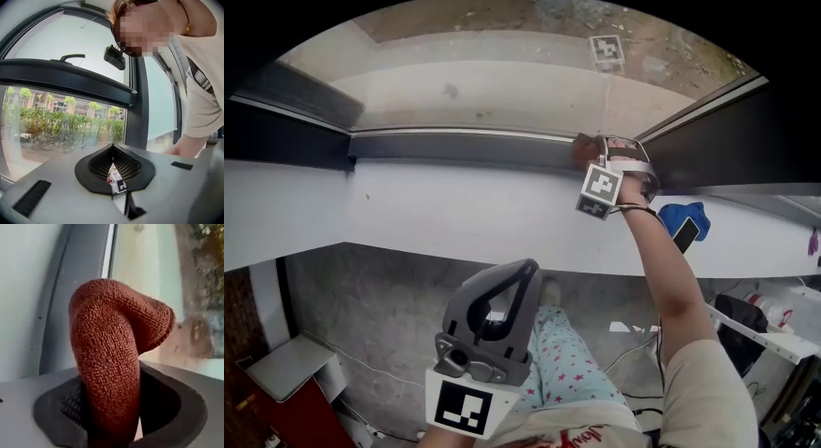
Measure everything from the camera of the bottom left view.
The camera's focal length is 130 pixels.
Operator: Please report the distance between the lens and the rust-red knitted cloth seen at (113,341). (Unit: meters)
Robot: It's 0.077 meters away.
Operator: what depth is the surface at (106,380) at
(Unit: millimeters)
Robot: The depth is 81 millimeters.
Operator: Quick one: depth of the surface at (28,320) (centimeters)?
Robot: 19.5 centimeters, roughly.
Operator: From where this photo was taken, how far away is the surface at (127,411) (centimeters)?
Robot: Around 8.4 centimeters.
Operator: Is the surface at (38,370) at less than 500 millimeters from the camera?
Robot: yes
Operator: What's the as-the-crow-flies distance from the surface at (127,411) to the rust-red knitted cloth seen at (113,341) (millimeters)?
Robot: It comes to 48 millimeters.
